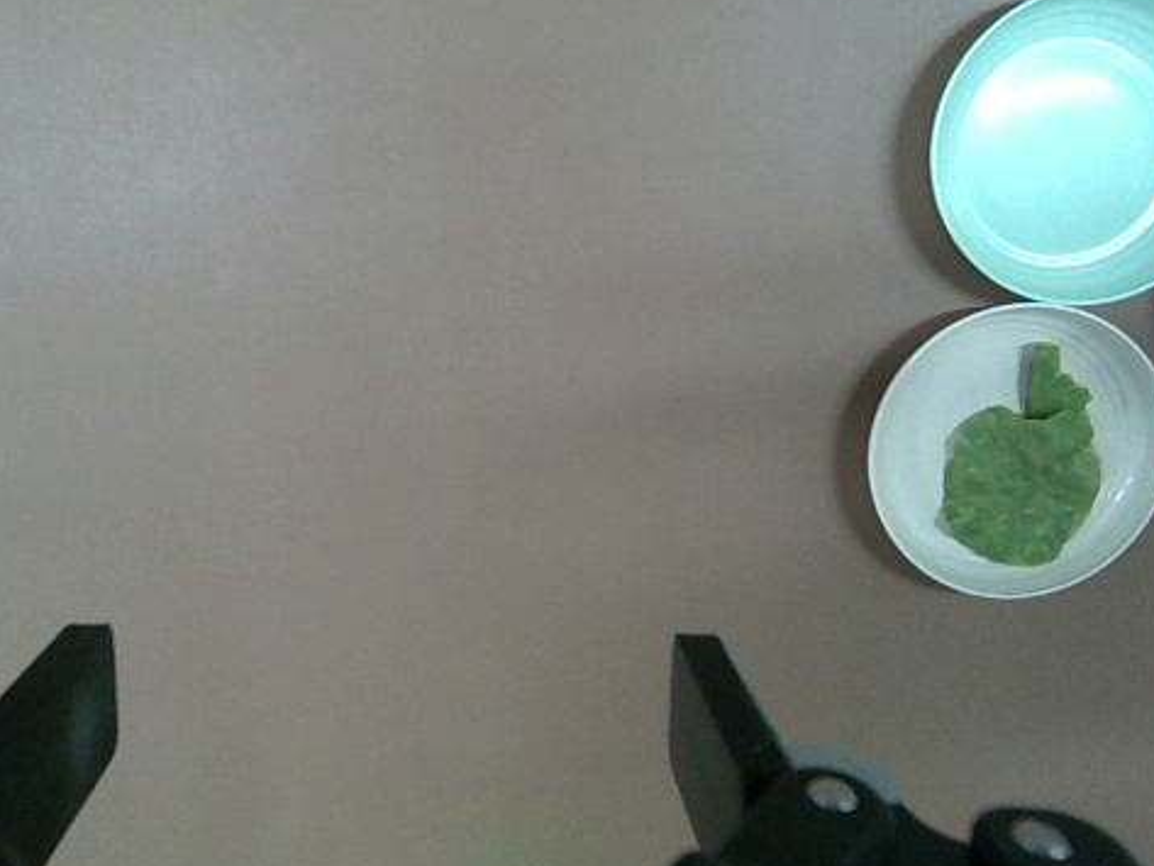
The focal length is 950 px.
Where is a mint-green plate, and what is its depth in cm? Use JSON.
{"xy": [1077, 152], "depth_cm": 60.0}
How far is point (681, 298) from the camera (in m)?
0.621
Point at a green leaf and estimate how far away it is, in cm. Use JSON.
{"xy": [1023, 472], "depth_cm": 62.3}
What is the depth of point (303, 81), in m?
0.600
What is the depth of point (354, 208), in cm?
61.2
